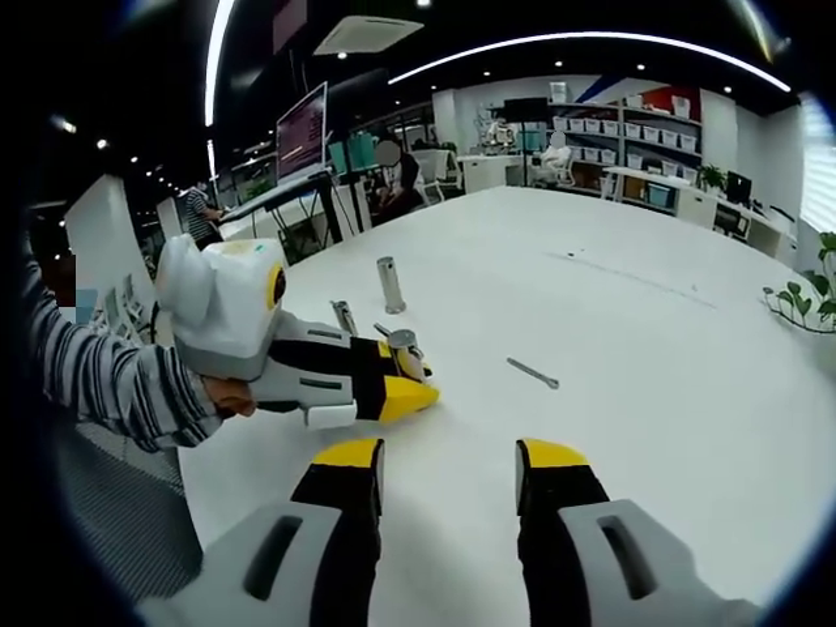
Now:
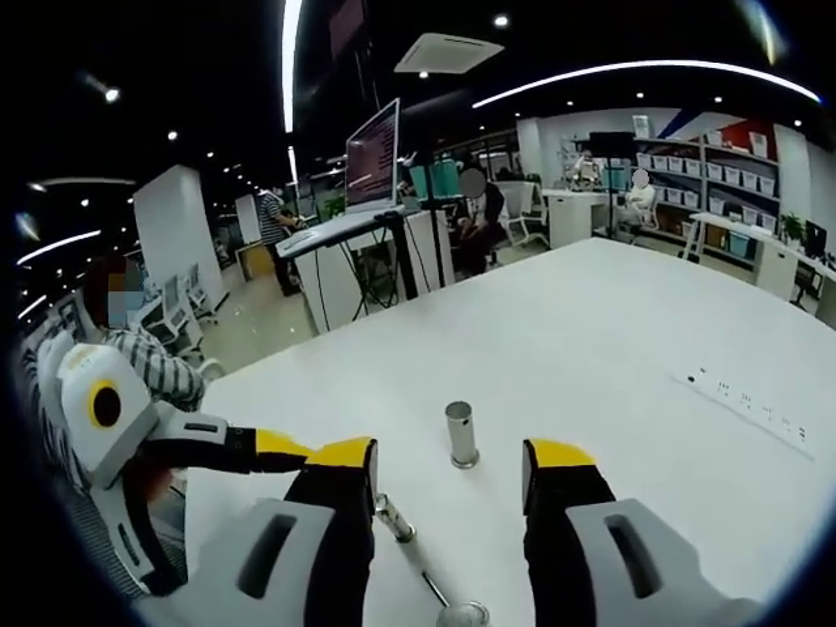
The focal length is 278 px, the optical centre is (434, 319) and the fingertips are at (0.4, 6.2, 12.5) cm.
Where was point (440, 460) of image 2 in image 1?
[377, 311]
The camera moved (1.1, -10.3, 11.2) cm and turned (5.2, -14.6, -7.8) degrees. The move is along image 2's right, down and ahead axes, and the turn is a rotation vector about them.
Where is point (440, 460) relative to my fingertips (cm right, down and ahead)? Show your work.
Match in image 1: (377, 311)
Lens distortion: too large to triangulate
Depth by eye ≈ 22.2 cm
Right of the camera ≈ 0.5 cm
Down from the camera ≈ 12.4 cm
Offset = (right, down, depth) − fingertips = (0.5, 12.4, 22.2) − (0.4, 6.2, 12.5) = (0.1, 6.2, 9.7) cm
Would the fingertips close on that exact spot? no
